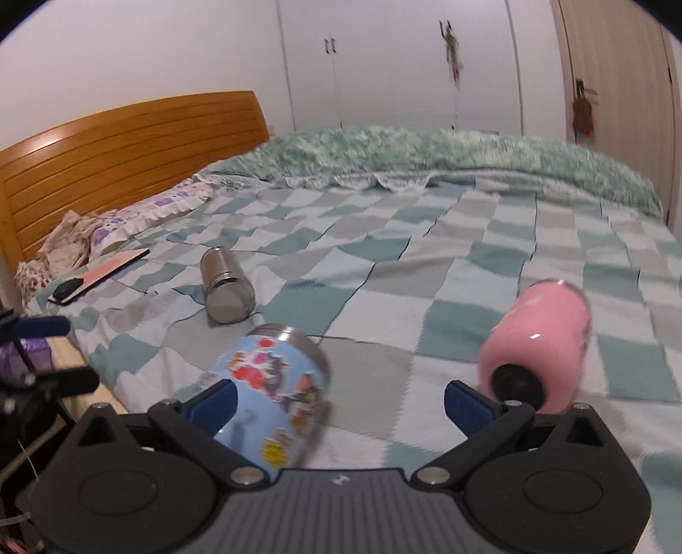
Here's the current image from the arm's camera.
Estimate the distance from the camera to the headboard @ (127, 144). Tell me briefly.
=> Estimated at 1.127m.
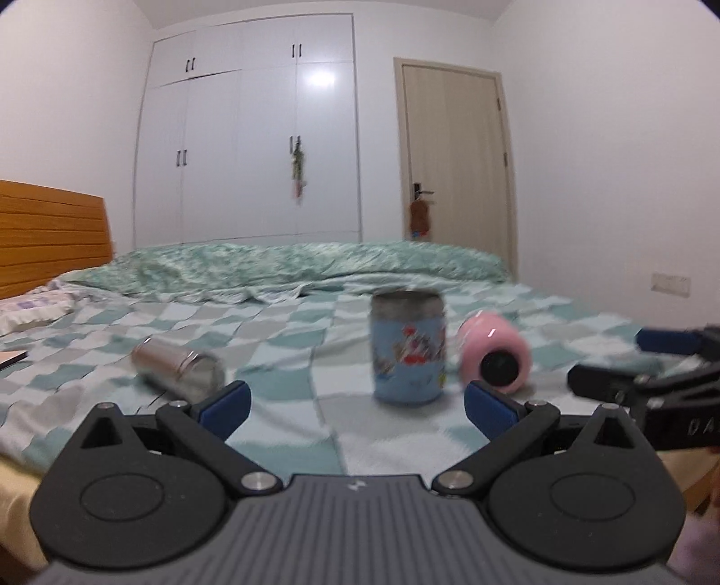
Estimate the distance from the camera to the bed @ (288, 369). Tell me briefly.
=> Estimated at 0.455m.
